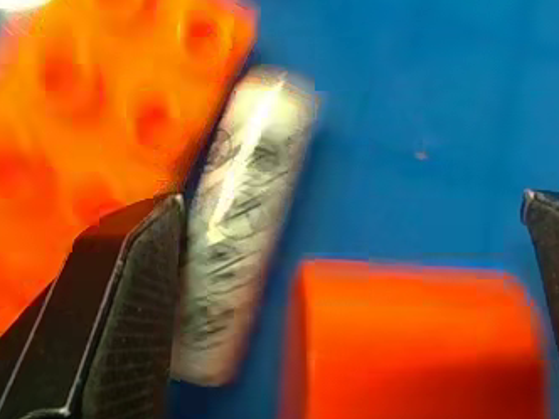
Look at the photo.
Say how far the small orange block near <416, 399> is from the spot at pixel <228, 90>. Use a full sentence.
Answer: In the real scene, the small orange block near <416, 399> and the spot at pixel <228, 90> are separated by 0.053 metres, point to point.
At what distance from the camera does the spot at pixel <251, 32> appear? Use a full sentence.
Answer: From where the picture was taken, the spot at pixel <251, 32> is about 0.114 metres away.
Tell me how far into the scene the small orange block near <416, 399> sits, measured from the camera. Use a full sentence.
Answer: In this image, the depth of the small orange block near <416, 399> is roughly 0.086 metres.
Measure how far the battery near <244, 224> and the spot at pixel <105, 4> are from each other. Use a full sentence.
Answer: The spot at pixel <105, 4> lies at a distance from the battery near <244, 224> of about 0.040 metres.
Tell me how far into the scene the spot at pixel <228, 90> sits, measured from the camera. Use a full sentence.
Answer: The spot at pixel <228, 90> is at a depth of 0.105 metres.
